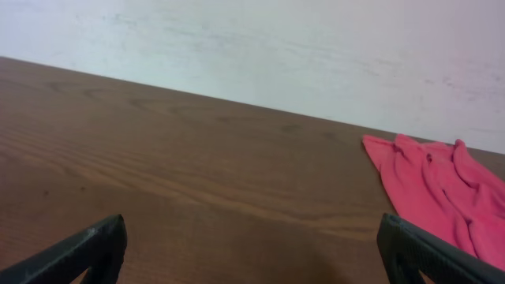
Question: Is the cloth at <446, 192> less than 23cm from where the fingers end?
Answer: No.

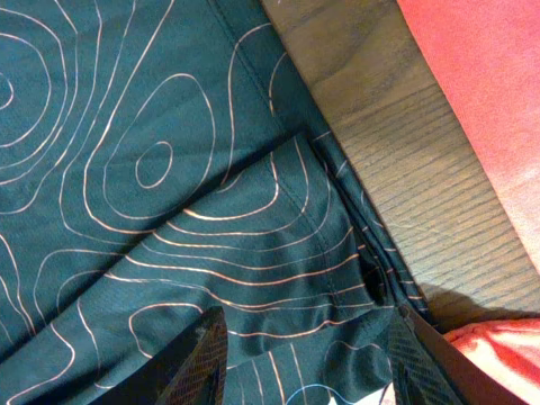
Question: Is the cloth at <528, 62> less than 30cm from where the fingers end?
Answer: Yes.

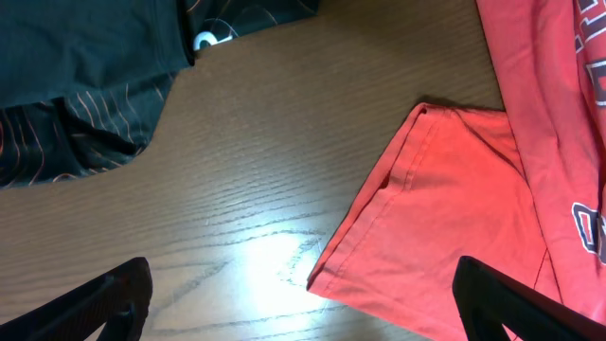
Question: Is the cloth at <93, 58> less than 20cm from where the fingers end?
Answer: No.

